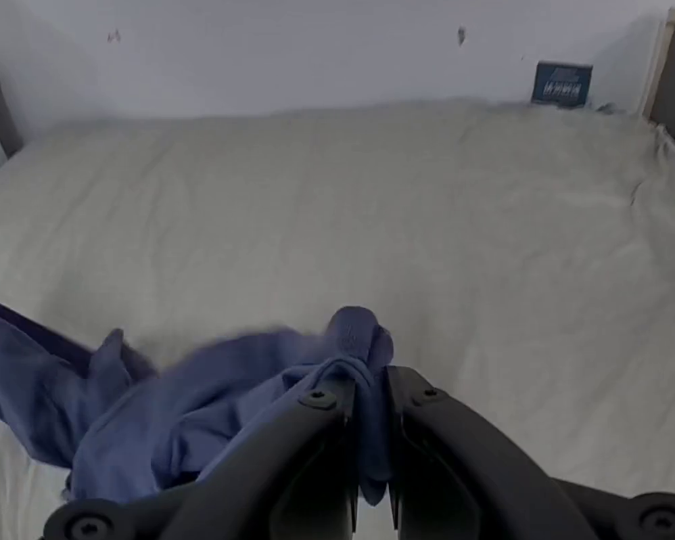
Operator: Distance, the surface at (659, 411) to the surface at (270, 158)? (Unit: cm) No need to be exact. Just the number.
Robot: 80
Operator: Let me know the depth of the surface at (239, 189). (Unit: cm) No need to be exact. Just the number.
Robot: 71
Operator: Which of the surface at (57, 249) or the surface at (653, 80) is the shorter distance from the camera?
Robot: surface at (57, 249)
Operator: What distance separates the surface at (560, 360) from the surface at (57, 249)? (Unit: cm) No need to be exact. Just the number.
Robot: 84
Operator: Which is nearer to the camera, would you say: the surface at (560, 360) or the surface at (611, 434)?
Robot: surface at (611, 434)
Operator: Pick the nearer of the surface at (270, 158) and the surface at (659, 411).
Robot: surface at (659, 411)
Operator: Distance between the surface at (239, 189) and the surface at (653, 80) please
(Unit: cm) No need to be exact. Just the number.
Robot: 111
